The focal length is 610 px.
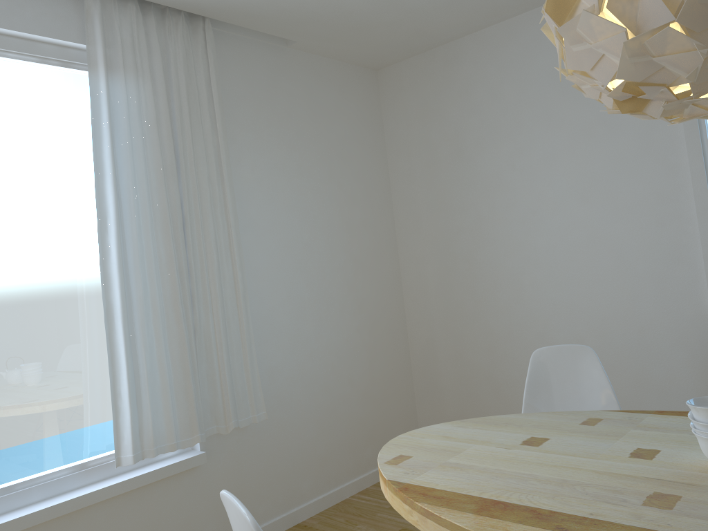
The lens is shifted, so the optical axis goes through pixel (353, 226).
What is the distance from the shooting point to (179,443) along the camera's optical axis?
2713 millimetres

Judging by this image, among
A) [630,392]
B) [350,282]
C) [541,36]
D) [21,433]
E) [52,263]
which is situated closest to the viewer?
[21,433]

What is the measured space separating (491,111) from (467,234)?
78 centimetres

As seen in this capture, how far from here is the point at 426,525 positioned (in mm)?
1497

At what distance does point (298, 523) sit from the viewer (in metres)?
3.29

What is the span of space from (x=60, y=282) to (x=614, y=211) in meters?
2.75

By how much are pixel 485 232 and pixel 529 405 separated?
1391 millimetres

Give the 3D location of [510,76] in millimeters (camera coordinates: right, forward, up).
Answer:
(935, 3652, 898)

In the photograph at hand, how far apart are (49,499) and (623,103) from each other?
2.52m

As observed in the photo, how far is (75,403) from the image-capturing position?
2.62m

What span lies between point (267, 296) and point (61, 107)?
138 centimetres

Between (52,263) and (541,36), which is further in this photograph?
(541,36)

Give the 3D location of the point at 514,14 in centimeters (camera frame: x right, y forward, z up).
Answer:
(94, 359, 125)

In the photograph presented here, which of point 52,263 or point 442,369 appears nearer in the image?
point 52,263

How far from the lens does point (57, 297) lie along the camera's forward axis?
2623 millimetres

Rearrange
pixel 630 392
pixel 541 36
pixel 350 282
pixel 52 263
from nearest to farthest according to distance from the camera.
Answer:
1. pixel 52 263
2. pixel 630 392
3. pixel 541 36
4. pixel 350 282

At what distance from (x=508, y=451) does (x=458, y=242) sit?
2164 millimetres

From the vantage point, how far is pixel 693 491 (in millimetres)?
1419

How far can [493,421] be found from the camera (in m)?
2.20

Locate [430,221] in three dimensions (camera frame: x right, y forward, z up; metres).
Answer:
(0.51, 4.07, 0.04)

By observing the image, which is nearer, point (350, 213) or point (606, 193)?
point (606, 193)

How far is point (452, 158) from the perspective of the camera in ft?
12.9

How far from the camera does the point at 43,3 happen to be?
8.68ft
